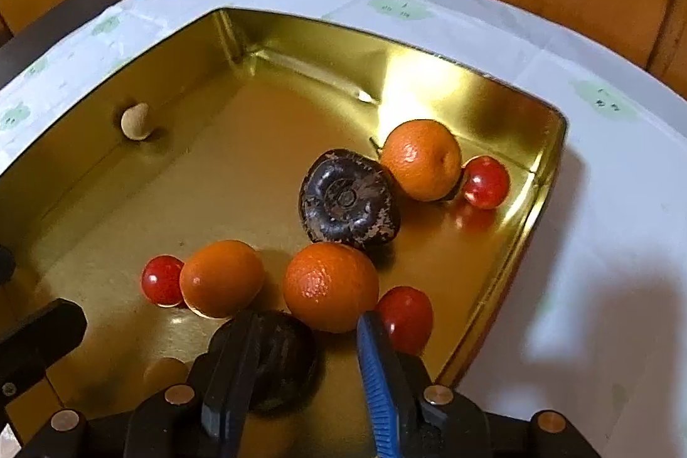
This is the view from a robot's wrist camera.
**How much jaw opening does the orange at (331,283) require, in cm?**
~3.9 centimetres

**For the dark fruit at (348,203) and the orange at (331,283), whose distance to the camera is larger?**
the dark fruit

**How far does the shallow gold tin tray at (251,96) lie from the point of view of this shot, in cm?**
~27.7 centimetres

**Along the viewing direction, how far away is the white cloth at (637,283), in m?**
~0.159 metres

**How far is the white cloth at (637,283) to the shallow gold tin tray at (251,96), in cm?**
~29.0 centimetres

